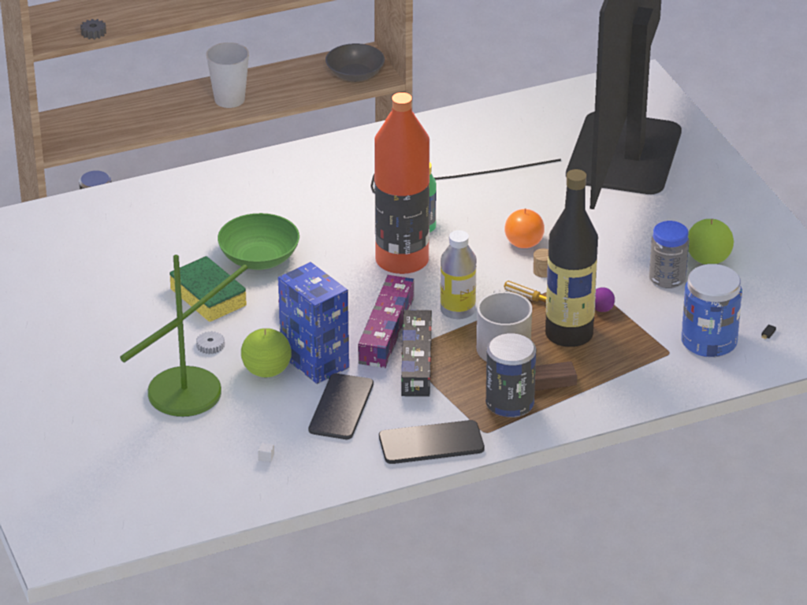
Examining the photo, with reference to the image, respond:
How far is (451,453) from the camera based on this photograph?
406.1 centimetres

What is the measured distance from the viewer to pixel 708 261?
4.416 metres

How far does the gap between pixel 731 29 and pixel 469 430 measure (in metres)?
2.441

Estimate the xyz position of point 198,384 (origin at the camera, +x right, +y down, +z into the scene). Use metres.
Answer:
(-0.314, 0.126, 4.180)

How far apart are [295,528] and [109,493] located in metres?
0.279

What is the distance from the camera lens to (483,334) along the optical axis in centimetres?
422.0

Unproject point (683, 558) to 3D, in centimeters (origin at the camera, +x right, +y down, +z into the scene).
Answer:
(50.1, 45.9, 488.9)

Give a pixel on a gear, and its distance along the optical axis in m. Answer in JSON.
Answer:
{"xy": [210, 342], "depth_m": 4.267}

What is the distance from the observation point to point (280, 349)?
417.7cm

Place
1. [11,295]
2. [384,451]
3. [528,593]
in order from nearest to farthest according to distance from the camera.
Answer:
[384,451] < [11,295] < [528,593]

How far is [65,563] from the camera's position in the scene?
3.884 meters

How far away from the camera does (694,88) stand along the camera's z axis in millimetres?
6107

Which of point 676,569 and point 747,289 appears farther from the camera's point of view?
point 676,569

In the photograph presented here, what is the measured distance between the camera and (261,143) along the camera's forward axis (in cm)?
593.5

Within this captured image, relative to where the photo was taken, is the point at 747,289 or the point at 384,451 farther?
the point at 747,289

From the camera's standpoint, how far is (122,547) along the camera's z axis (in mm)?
3911

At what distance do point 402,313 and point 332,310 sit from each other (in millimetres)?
187

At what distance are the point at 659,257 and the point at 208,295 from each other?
2.433ft

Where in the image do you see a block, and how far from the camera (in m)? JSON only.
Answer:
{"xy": [265, 452], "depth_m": 4.047}
